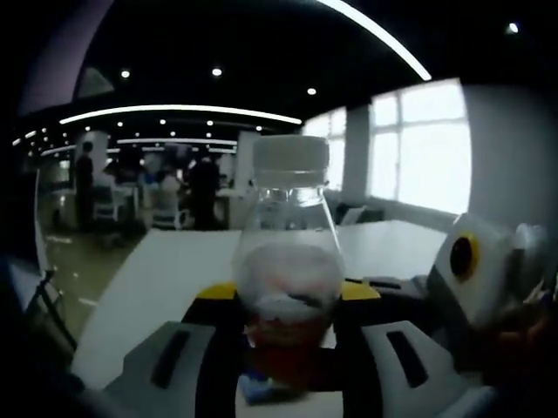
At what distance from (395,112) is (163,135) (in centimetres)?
608.6

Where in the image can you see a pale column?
(501, 157)

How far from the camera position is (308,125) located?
453.2 cm

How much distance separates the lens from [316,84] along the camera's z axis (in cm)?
300.1

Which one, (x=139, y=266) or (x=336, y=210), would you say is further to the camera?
(x=336, y=210)

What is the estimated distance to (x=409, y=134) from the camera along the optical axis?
6.767 feet

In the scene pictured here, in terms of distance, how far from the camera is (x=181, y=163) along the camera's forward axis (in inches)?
116.65

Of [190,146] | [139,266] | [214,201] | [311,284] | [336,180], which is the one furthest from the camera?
[336,180]

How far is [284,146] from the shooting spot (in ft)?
0.224

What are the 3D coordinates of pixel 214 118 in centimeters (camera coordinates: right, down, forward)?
(-205.6, -243.2, 461.1)

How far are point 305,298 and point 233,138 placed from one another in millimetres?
6478

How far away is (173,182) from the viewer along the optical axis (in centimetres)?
216.2

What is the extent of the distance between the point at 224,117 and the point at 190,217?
346.0cm

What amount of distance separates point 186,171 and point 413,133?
382.1 centimetres

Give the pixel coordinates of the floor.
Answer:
[74, 261]

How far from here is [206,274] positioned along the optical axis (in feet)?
1.953

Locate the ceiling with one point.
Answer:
(261, 43)

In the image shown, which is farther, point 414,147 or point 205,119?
point 205,119

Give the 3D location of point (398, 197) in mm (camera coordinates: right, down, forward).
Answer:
(1618, -98, 2332)

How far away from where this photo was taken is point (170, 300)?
41.0 centimetres
